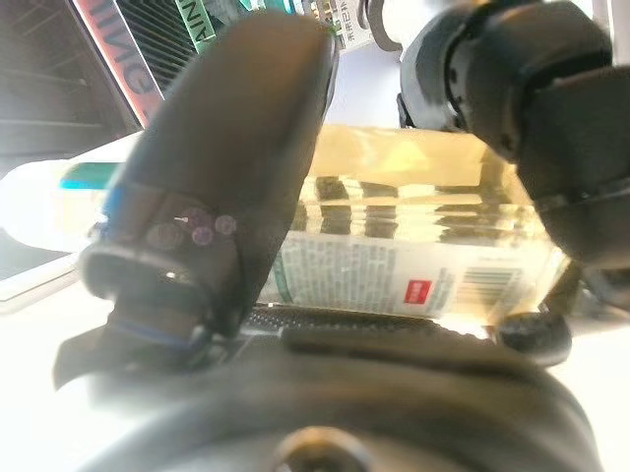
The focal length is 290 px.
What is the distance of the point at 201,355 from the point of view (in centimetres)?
5.9

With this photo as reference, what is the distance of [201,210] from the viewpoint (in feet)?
0.178

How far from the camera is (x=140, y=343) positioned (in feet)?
0.188

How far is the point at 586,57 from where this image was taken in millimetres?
74

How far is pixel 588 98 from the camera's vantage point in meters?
0.070

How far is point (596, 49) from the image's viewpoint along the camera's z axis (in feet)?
0.241

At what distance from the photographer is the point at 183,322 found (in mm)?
58

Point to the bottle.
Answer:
[414, 265]

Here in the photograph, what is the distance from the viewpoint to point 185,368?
58 millimetres
